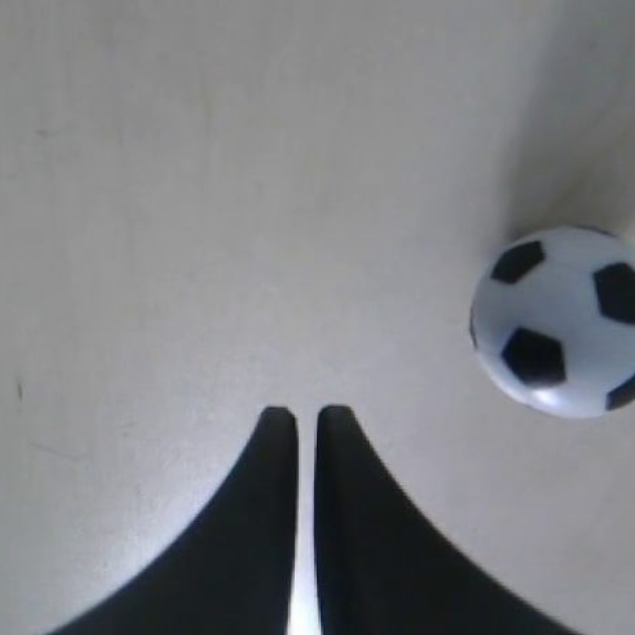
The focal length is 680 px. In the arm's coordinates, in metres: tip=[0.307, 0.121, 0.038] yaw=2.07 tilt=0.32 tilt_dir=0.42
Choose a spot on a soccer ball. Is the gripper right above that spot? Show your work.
Soccer ball: at (572, 311)
Spot straight below the gripper: (314, 300)
Offset right in the picture ~ 0.043 m
Offset up in the picture ~ 0.026 m
Picture right, in the arm's axes = (cos(yaw), sin(yaw)) = (cos(2.07), sin(2.07)) = (-0.479, 0.878)
Picture up, in the arm's axes = (-sin(yaw), cos(yaw)) = (-0.878, -0.479)
Move = offset right * picture right + offset up * picture up = 0.043 * (-0.479, 0.878) + 0.026 * (-0.878, -0.479) = (-0.043, 0.025) m
Target = tip + move = (0.307, 0.121) + (-0.043, 0.025) = (0.264, 0.146) m
Distance to move = sqrt((-0.043)**2 + 0.025**2) = 0.050 m
Lined up (within 0.02 m)? 0.050 >= 0.02, so no
